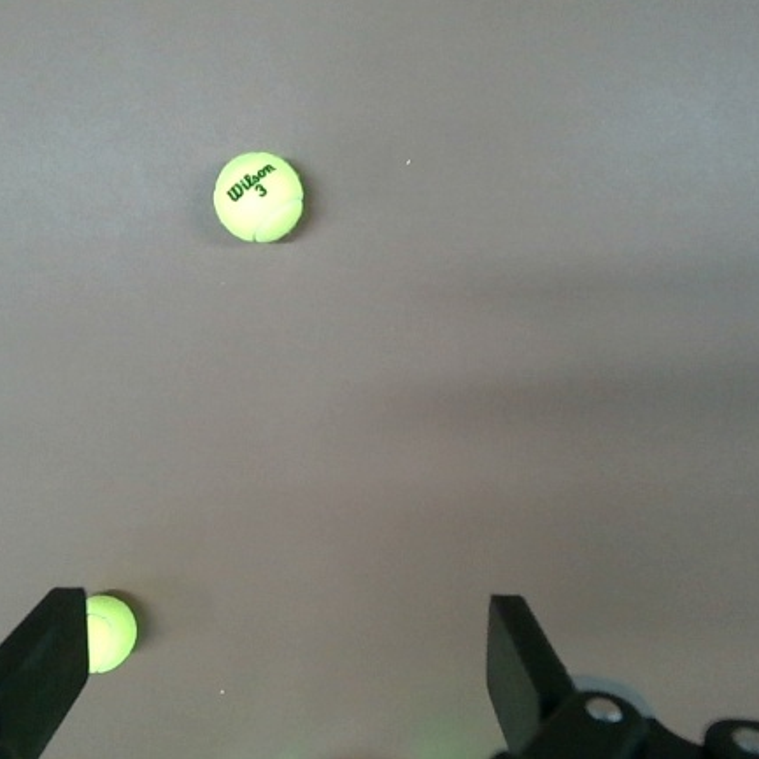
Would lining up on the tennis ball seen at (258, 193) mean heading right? No.
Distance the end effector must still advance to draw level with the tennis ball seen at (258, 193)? 352 mm.
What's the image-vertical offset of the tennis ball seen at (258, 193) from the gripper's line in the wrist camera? 166 mm up.
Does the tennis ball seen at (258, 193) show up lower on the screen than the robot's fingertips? No.
